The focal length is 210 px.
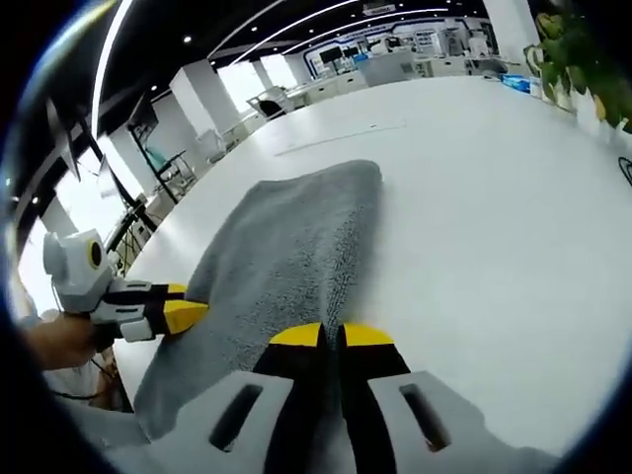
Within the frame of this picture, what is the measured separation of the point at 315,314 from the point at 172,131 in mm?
5030

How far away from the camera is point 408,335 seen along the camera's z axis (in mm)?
107

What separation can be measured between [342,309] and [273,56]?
738.0cm

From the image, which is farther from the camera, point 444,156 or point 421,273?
point 444,156

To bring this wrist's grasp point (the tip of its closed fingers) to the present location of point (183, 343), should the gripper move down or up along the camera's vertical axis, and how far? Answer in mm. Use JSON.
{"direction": "down", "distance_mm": 49}

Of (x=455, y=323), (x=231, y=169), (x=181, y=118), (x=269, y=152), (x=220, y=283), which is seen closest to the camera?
(x=455, y=323)

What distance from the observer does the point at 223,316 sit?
14.8 cm

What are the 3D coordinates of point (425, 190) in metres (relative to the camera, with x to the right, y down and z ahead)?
(0.098, -0.040, 0.186)

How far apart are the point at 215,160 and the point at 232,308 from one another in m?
3.341

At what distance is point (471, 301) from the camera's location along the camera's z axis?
0.334 feet

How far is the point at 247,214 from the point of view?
0.777ft

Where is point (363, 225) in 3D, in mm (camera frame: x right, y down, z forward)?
(29, -4, 157)

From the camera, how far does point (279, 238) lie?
185 mm

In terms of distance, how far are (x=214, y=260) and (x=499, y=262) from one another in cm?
25.7

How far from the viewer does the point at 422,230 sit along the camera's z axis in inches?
6.13

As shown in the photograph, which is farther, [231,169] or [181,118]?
[181,118]

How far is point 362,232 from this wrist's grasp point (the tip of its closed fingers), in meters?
0.063

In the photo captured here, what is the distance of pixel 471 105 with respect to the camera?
0.299 metres

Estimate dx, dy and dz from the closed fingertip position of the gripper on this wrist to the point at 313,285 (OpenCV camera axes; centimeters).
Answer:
(-1.9, -1.9, 0.9)

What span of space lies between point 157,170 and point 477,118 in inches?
82.50

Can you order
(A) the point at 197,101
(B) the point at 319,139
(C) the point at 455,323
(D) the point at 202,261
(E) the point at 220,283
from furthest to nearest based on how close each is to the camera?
(A) the point at 197,101 → (B) the point at 319,139 → (D) the point at 202,261 → (E) the point at 220,283 → (C) the point at 455,323

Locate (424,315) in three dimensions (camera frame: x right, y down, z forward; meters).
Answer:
(0.061, 0.052, 0.111)

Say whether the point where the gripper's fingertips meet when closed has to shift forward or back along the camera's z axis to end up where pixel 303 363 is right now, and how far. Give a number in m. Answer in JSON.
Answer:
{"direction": "back", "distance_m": 0.058}

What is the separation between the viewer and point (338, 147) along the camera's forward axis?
0.339 m

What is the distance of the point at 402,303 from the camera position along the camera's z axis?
0.123m

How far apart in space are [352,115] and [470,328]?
20.43 inches

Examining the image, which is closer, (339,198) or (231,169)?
(339,198)
